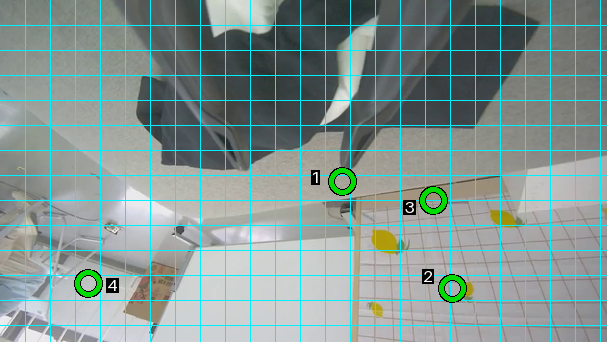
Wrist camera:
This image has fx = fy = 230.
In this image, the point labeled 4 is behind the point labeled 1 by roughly 87.0 in.
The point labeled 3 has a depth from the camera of 31.1 in.
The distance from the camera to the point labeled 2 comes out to 23.9 in.
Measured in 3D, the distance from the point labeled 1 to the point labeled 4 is 140.1 in.
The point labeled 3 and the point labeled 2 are 11.4 in apart.
